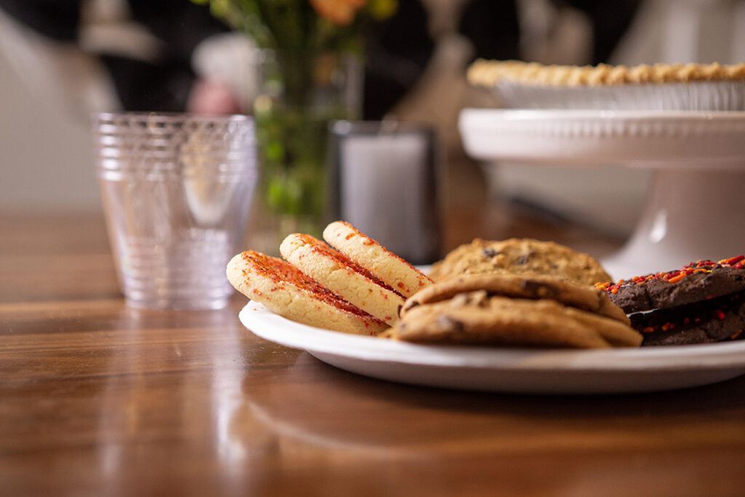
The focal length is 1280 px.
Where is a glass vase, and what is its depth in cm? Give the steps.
Pixel: (298, 138)
Edge pixels: (276, 253), (316, 54)
Apparent span = √((316 - 276)² + (253 - 54)²) = 203 px
Physical span ≈ 13.2 cm
Distance = focal length · physical span / apparent span = 1280 · 13.2 / 203 = 83.2 cm
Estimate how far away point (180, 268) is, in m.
0.63
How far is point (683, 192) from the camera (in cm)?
69.1
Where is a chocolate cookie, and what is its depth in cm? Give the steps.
Pixel: (510, 324)
Edge pixels: (401, 319), (638, 333)
Apparent span = √((638 - 401)² + (333 - 319)²) = 237 px
Physical span ≈ 8.1 cm
Distance = focal length · physical span / apparent span = 1280 · 8.1 / 237 = 43.7 cm
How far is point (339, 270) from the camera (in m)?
0.50
